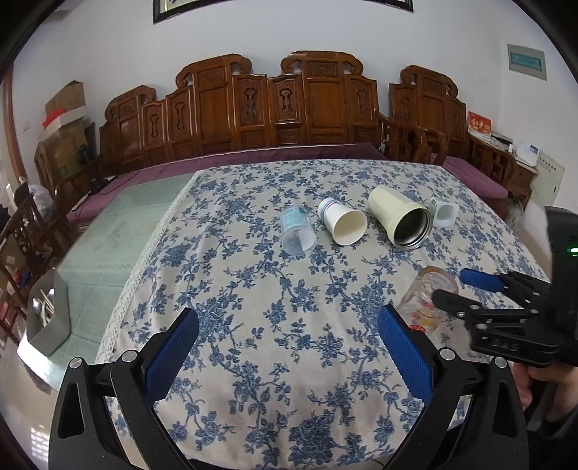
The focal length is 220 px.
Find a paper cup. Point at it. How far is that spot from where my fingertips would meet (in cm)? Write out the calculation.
Where the fingertips would meet: at (288, 303), depth ≈ 13.1 cm
Paper cup: at (343, 221), depth ≈ 37.5 cm
Forward = object depth - fingertip depth = 37.5 - 13.1 = 24.4 cm
Right of the fingertips ≈ 9.5 cm
Down from the fingertips ≈ -7.6 cm
Total distance = √(forward² + right² + down²) = √(24.4² + 9.5² + (-7.6)²) = 27.3 cm
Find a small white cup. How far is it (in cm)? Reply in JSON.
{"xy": [445, 213], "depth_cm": 41.1}
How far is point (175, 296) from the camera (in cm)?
32.5
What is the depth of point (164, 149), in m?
1.275
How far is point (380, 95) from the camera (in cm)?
116.5
